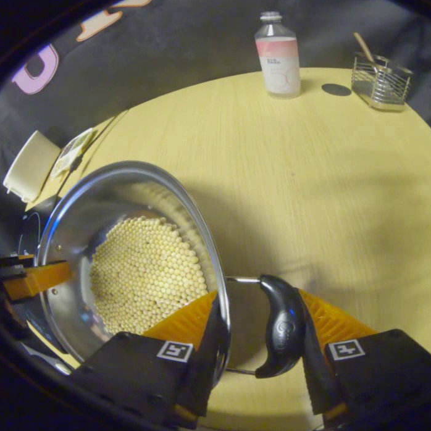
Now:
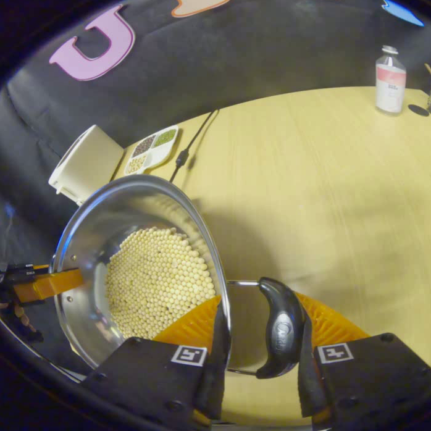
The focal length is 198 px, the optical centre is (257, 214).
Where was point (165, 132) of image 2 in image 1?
[84, 134]
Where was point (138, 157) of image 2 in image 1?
[62, 158]
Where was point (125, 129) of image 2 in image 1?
[61, 131]
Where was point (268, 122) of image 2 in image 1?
[148, 121]
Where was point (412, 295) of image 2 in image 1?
hidden
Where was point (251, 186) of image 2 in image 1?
hidden
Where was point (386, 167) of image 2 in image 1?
[223, 165]
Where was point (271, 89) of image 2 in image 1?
[171, 84]
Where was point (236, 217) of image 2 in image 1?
hidden
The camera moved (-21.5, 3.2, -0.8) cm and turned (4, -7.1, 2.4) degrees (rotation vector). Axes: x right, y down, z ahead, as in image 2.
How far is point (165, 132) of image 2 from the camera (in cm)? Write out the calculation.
Same point in image 1: (84, 134)
Lens distortion: too large to triangulate
Estimated depth: about 43.4 cm
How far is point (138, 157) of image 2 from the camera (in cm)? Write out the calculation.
Same point in image 1: (62, 158)
Lens distortion: too large to triangulate
Estimated depth: about 40.7 cm
